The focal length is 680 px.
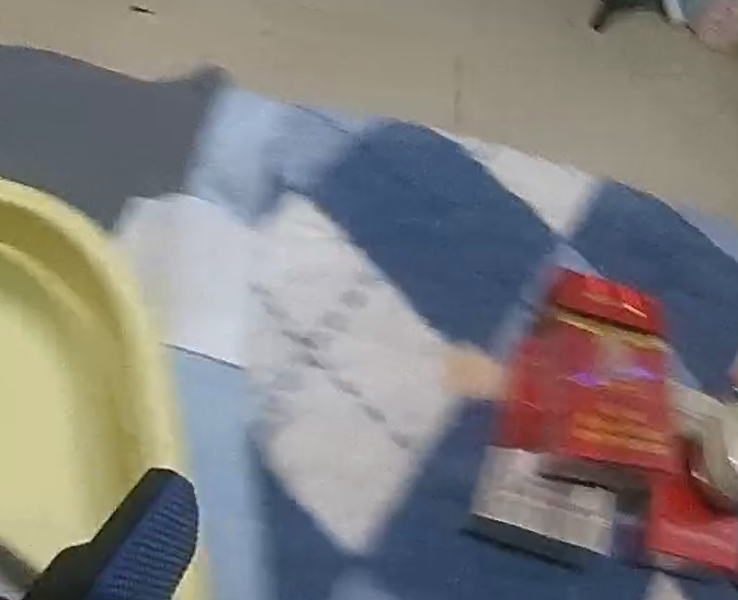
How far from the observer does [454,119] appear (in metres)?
1.185

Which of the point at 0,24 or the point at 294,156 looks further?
the point at 0,24

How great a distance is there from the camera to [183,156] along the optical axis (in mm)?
335

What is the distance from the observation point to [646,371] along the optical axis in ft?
0.886

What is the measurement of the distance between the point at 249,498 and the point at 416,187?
0.185 metres

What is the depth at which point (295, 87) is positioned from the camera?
1104mm

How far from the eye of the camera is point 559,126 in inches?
49.96

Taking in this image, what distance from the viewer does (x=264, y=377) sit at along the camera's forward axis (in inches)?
10.90

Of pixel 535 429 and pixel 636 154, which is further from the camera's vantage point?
pixel 636 154

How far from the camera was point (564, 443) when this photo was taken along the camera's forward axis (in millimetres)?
246

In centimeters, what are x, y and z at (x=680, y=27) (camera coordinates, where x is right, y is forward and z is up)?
(90.3, 173.3, 81.3)

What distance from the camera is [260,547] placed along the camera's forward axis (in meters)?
0.230

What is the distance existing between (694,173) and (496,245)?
3.943ft

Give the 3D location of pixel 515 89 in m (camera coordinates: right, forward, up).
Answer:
(0.290, 1.297, 0.426)

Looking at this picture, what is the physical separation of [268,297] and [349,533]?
0.106m

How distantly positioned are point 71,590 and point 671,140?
1.533 meters

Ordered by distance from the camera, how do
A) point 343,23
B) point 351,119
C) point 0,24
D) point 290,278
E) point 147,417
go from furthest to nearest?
point 343,23 > point 0,24 > point 351,119 > point 290,278 > point 147,417

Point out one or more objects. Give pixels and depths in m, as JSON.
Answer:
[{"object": "blue-and-white checked blanket", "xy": [429, 223], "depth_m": 0.340}, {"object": "tape roll", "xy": [736, 442], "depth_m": 0.257}, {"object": "silvery flat pack", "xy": [544, 508], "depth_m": 0.251}]
